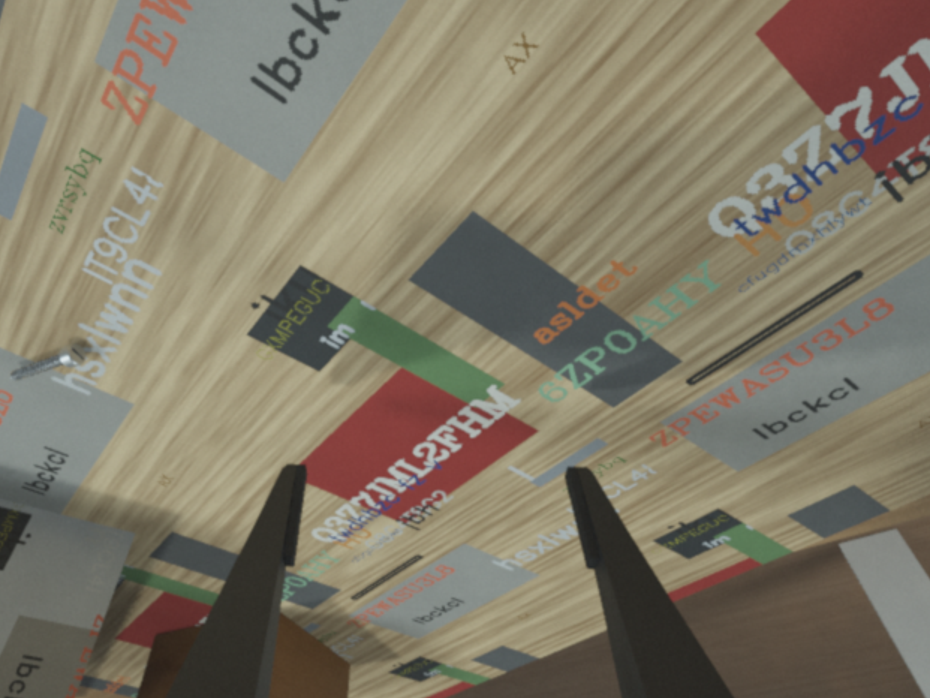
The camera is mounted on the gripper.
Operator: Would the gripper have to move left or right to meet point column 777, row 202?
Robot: right
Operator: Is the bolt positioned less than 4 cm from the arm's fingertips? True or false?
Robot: false
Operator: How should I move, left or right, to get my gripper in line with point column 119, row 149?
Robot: left
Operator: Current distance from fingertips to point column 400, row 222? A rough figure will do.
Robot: ~6 cm
